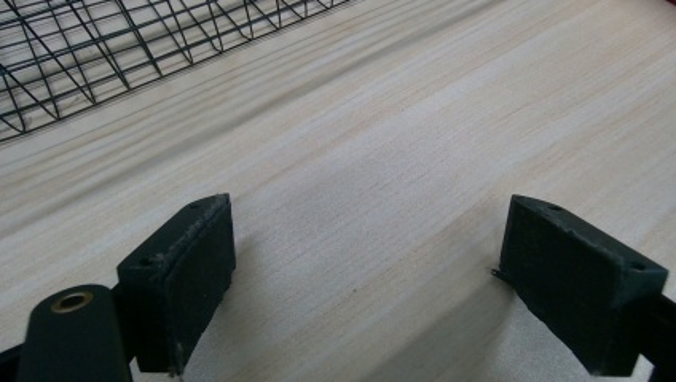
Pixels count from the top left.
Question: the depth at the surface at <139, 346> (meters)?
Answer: 0.061

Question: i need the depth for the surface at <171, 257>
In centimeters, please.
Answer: 6.2

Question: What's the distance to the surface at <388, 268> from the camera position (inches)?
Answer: 4.2

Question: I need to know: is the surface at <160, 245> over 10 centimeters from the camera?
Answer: Nope.

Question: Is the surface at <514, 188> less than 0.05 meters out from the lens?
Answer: Nope.

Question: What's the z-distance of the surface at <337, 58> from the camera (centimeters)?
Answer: 15.0

